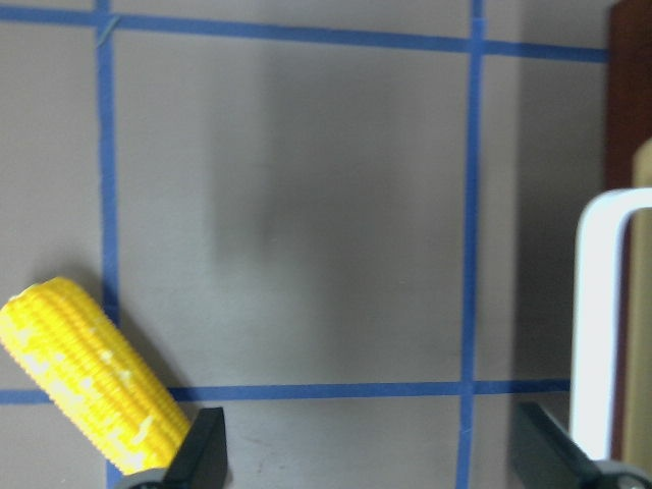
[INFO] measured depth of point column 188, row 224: 0.307 metres
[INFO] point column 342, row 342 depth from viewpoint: 0.327 metres
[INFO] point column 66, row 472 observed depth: 0.311 metres
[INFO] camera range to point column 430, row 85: 0.320 metres
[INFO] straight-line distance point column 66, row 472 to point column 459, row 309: 0.287 metres
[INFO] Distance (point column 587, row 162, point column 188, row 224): 0.283 metres
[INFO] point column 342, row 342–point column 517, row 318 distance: 0.129 metres
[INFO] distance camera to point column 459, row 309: 0.337 metres
